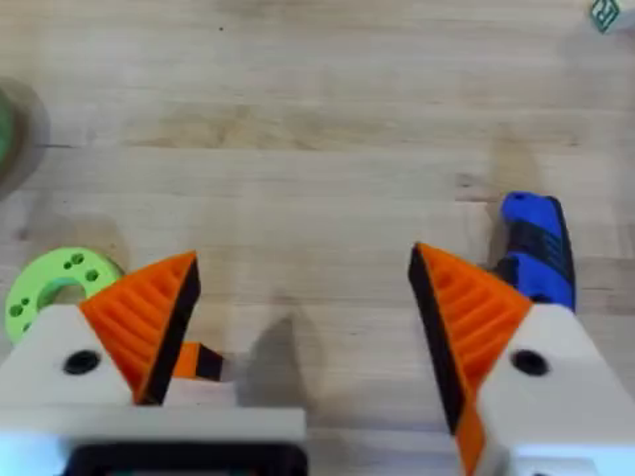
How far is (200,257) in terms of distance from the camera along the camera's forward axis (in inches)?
15.41

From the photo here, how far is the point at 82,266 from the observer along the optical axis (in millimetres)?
366

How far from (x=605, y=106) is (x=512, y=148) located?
0.097 m

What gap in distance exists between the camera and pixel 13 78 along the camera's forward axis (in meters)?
0.445

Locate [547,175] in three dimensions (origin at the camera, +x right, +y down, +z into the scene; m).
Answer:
(0.194, -0.054, 0.421)

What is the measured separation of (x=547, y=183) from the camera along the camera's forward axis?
0.418m

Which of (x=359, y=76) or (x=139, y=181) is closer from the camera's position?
(x=139, y=181)

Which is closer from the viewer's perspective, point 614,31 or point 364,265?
point 364,265

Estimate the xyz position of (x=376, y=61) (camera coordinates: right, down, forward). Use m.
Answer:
(0.055, -0.166, 0.456)

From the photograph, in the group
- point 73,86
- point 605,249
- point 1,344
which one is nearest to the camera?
point 1,344

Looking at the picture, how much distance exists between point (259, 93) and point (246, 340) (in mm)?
225

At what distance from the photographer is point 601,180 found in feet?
1.378

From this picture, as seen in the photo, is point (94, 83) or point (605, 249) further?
point (94, 83)

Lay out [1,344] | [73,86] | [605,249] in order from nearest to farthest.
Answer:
[1,344] < [605,249] < [73,86]

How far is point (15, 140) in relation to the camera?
0.405 metres

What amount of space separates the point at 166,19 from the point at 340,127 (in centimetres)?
21.1

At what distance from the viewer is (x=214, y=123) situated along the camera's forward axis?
17.01 inches

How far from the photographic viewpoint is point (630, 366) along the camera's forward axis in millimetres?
372

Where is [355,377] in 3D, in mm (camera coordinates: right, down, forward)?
(28, 104, 364)

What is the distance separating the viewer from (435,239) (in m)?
0.400

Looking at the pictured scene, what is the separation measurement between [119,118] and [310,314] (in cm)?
24.9

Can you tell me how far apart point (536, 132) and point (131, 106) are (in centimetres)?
36.4

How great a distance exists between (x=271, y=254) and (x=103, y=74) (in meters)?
0.243
